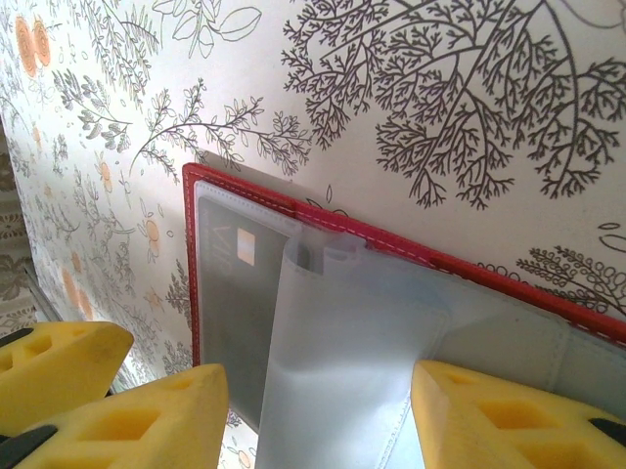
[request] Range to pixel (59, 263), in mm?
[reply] 360 mm
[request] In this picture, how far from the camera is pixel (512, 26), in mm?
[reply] 67 mm
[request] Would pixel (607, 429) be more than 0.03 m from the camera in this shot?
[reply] Yes
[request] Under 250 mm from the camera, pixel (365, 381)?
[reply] Yes
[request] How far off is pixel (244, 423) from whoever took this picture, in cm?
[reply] 17.6 cm
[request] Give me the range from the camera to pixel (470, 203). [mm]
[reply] 80 mm
